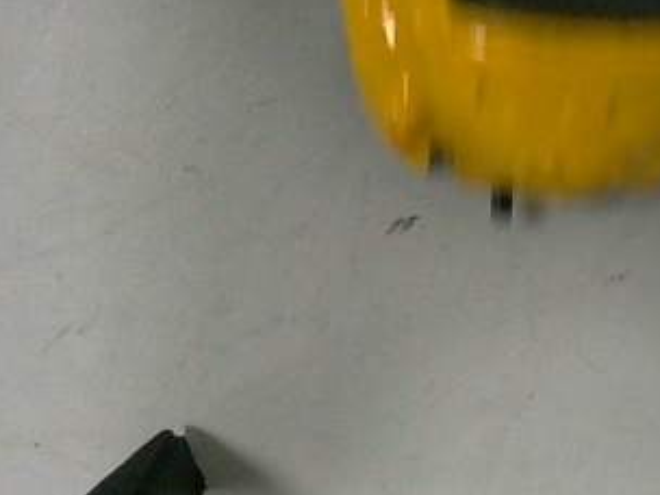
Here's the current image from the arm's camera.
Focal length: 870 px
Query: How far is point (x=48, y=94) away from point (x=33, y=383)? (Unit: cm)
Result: 3 centimeters.
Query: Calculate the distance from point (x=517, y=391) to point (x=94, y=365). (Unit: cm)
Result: 5 centimeters.
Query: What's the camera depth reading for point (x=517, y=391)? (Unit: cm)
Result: 11 centimeters.
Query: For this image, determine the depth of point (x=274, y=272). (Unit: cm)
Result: 10 centimeters.
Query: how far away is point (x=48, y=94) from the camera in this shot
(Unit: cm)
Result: 10 centimeters.
